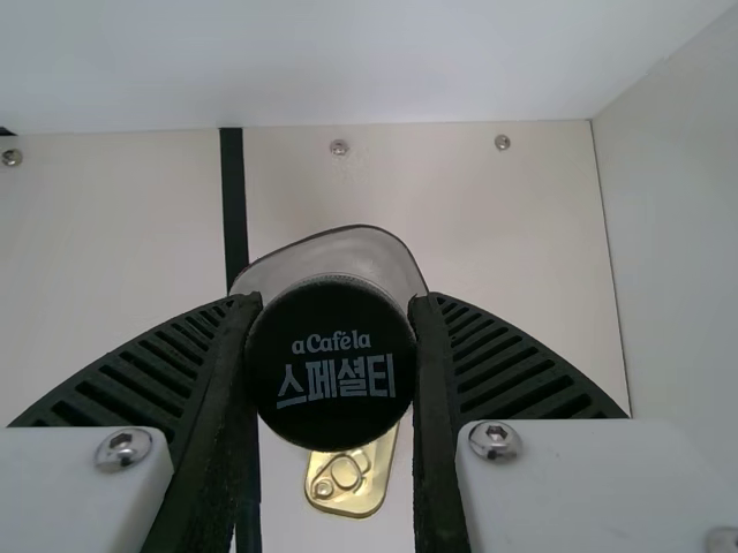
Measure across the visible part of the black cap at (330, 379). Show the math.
Real size: about 3.8 cm
Endpoints: (330, 277), (330, 451)
Apparent size = 451 - 277 = 174 px
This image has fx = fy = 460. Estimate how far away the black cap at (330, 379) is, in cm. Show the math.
Depth = focal length * real size / apparent size = 460 * 3.8 / 174 = 10.0 cm
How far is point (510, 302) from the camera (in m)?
0.37
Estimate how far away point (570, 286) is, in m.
0.38
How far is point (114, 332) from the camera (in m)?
0.34
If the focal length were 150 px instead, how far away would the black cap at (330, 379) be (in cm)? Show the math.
Depth = focal length * real size / apparent size = 150 * 3.8 / 174 = 3.3 cm
